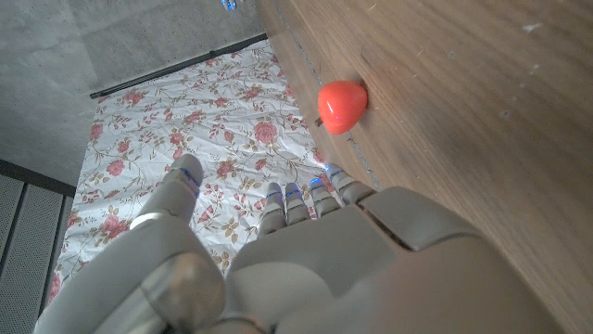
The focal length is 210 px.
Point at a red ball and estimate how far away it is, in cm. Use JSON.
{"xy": [342, 104], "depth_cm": 23.7}
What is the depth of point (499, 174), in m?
0.127
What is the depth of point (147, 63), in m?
0.995
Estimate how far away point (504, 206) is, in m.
0.131
